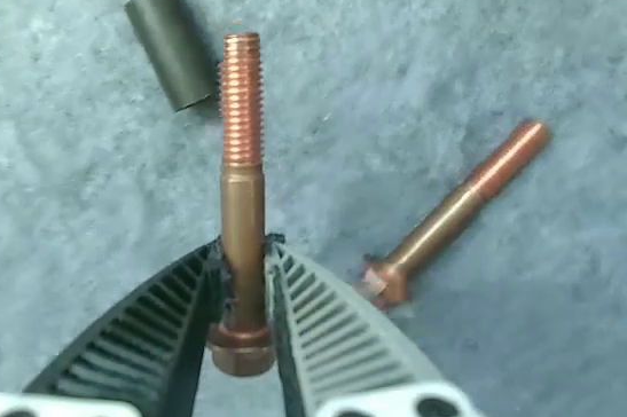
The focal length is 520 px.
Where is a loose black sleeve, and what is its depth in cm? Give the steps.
Pixel: (170, 45)
Edges: (149, 59), (199, 34)
Apparent size = √((199 − 149)² + (59 − 34)²) = 56 px
Real size ≈ 1.6 cm
Distance from the camera = focal length × real size / apparent size = 520 × 1.6 / 56 = 14.9 cm
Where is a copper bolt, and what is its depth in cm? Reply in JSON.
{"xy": [242, 182], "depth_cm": 10.9}
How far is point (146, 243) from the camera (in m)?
0.177
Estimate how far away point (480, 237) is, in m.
0.164
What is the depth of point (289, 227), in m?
0.170
